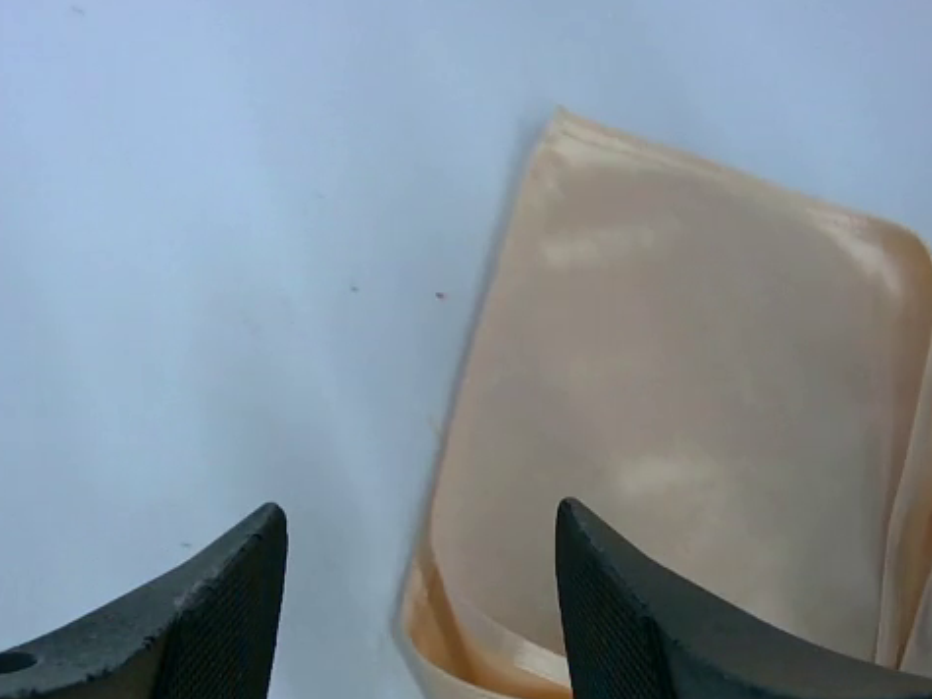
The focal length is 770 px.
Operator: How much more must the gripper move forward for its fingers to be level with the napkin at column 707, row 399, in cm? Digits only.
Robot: 9.3
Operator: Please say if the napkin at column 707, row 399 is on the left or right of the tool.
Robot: right
